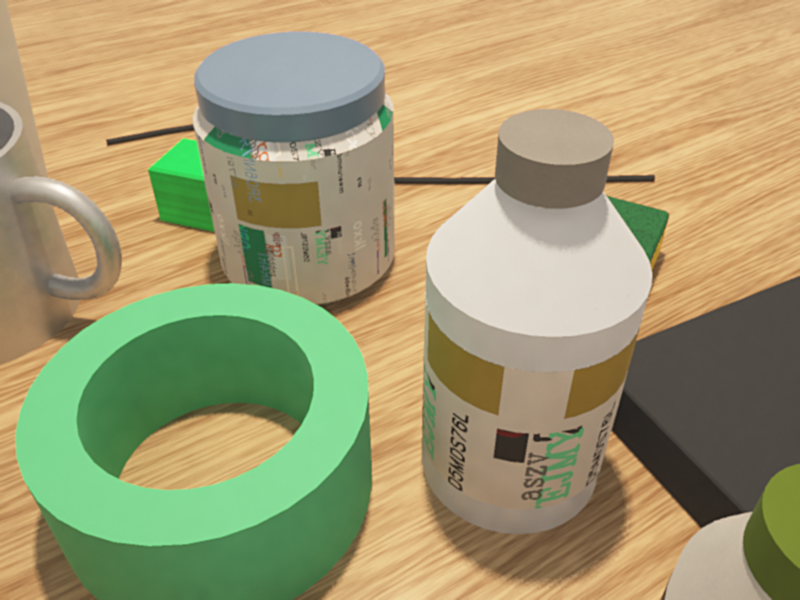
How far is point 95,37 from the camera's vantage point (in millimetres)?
598

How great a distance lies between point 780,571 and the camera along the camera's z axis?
0.465 ft

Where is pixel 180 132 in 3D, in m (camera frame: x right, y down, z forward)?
(-0.139, -0.106, 0.479)

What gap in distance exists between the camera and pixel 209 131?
30.7cm

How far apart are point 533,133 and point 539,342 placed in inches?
2.18

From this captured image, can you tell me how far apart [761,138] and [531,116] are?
1.087ft

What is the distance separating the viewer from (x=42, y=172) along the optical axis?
406 mm

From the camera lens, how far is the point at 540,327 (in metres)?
0.200

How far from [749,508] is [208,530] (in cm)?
16.7

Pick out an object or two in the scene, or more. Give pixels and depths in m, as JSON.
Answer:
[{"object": "mug", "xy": [43, 247], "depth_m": 0.320}, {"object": "bottle", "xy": [529, 329], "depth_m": 0.200}]

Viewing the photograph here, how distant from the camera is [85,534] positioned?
0.684 feet

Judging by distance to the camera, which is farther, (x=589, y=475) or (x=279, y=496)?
(x=589, y=475)

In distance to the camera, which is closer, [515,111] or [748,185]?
[748,185]

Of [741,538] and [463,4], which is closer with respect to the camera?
[741,538]

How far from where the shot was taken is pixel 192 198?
386mm

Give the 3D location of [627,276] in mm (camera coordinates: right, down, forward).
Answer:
(62, -6, 207)

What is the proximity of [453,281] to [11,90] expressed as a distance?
27.4 cm

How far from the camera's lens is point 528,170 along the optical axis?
0.191 metres
